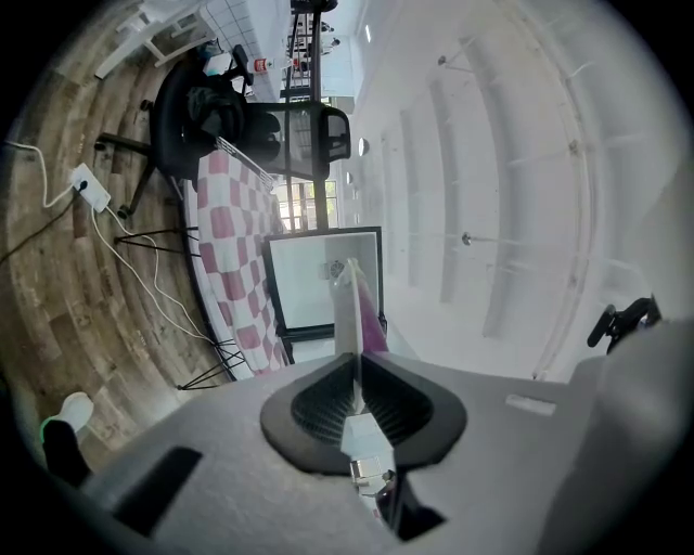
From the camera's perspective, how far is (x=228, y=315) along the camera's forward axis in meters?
0.46

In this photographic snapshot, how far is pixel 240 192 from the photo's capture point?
0.47 m

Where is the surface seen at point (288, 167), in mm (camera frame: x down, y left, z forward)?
(-647, 358, 844)

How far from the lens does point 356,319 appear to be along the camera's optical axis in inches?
4.52

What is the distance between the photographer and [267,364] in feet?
1.78

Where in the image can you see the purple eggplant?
(371, 318)

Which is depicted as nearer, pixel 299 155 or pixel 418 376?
pixel 418 376

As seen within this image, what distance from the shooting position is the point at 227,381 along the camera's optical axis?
3.770 feet

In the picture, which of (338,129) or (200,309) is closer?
(338,129)

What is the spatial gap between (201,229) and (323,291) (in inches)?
26.61

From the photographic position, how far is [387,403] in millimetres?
79

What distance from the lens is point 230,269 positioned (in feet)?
1.40

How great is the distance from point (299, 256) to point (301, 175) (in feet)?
1.66

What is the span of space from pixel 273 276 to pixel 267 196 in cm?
41.9

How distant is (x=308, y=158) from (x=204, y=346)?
62.71 inches

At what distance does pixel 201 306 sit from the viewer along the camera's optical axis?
1033mm

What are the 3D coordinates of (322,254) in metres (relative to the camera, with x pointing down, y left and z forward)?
(-0.118, 0.146, 0.891)

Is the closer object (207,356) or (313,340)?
(313,340)
